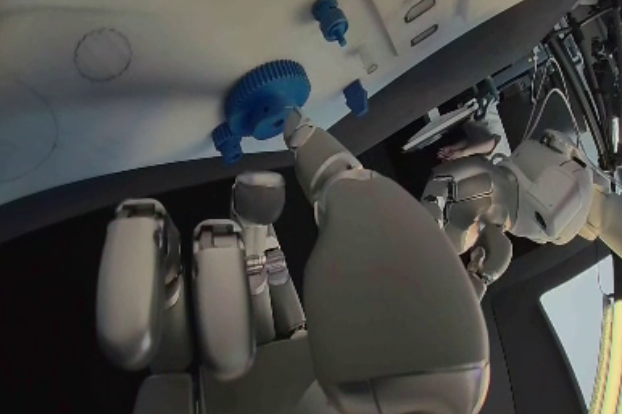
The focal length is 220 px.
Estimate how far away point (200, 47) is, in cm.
8.0
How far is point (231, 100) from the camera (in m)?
0.121
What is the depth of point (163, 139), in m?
0.123
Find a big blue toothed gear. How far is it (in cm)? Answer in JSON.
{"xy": [260, 102], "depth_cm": 12.6}
